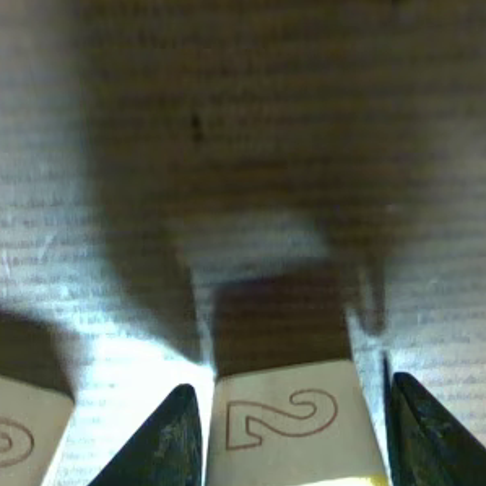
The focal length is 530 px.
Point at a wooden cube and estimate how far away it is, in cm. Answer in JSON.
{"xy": [296, 467], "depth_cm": 8.3}
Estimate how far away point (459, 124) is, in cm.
9.2
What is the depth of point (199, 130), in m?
0.090
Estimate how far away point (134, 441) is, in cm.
7.3
